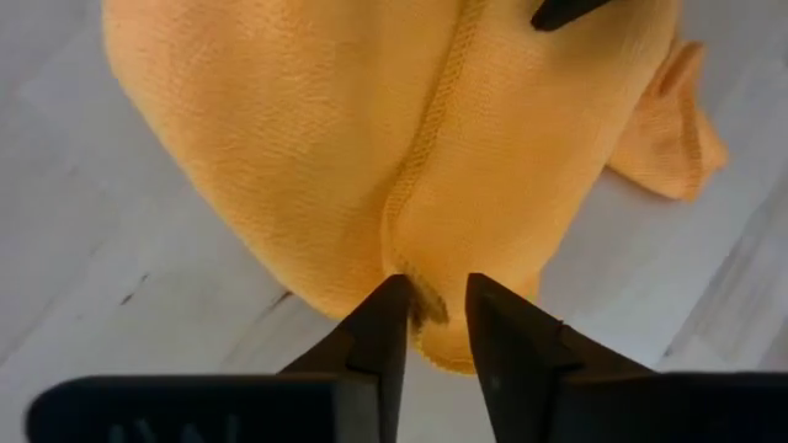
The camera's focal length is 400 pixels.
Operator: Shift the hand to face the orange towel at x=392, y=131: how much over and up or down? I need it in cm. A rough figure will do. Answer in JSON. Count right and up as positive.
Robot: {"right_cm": -1, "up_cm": 4}
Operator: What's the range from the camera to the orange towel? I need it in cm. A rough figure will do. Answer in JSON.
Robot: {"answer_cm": 12}
